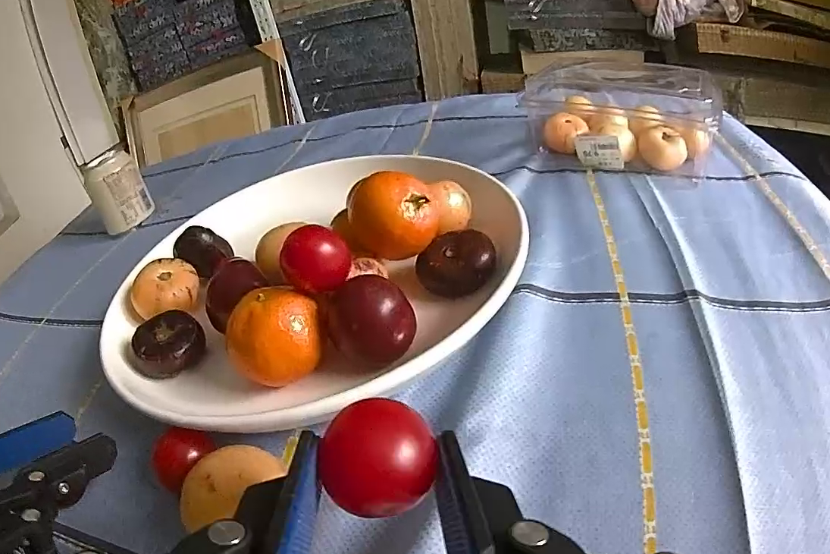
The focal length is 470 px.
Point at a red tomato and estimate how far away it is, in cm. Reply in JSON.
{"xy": [377, 457], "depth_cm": 10.6}
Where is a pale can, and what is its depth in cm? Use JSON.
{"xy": [118, 192], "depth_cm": 44.1}
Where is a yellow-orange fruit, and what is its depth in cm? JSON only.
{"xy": [224, 484], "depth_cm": 15.1}
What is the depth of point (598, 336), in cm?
20.8
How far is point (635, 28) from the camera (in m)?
0.901
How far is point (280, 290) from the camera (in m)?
0.206
